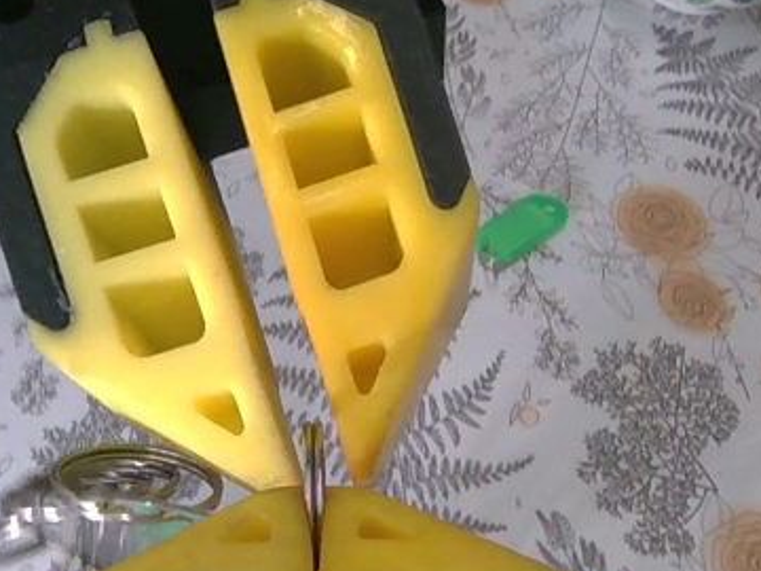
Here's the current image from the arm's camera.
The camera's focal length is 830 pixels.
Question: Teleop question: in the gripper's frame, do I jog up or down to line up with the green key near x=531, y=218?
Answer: down

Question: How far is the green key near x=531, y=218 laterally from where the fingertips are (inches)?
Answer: right by 3.9 in

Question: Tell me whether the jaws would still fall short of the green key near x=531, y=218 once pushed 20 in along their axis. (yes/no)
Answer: no

